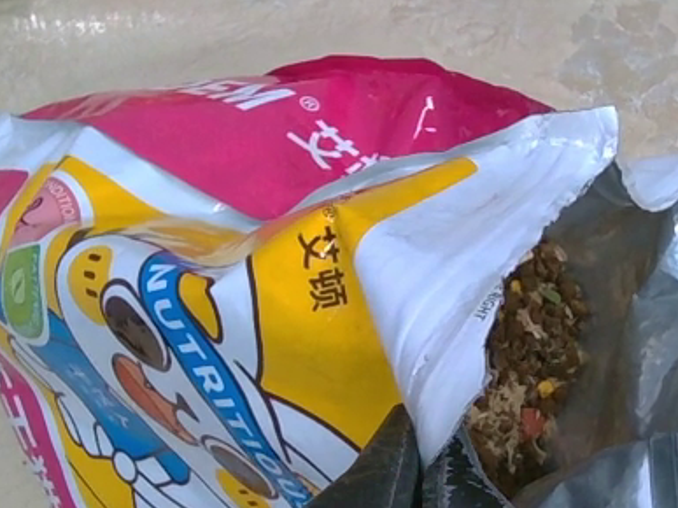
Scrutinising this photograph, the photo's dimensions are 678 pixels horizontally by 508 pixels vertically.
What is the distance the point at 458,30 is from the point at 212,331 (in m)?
0.31

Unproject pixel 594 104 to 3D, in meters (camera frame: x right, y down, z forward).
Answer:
(0.153, -0.090, 0.436)

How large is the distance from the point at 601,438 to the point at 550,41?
0.28 m

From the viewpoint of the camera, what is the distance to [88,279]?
0.665ft

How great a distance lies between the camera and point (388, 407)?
0.15 metres

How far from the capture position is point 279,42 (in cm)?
43.1

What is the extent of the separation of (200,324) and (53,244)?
0.222ft

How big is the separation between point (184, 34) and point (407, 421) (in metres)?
0.34

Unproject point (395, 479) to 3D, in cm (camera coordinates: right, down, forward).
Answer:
(0.8, 3.1, 10.2)

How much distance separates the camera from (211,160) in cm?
22.0

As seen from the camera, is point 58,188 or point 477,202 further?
point 58,188

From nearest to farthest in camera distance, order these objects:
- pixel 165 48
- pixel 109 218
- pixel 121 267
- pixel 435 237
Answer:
pixel 435 237 < pixel 121 267 < pixel 109 218 < pixel 165 48

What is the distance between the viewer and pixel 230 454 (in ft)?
0.63

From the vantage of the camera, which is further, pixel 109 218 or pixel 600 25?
pixel 600 25

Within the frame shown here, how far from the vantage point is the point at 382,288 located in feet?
0.44

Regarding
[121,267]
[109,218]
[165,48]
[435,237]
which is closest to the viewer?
[435,237]

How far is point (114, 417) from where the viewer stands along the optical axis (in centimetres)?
23.0

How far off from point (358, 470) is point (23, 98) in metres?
0.37

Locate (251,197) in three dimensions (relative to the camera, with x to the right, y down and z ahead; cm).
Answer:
(-2.3, -1.5, 21.4)

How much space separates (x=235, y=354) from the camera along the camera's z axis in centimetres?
17.1

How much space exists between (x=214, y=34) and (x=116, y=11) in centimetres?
5.0

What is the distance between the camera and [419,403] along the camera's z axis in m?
0.12

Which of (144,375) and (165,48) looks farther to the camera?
(165,48)
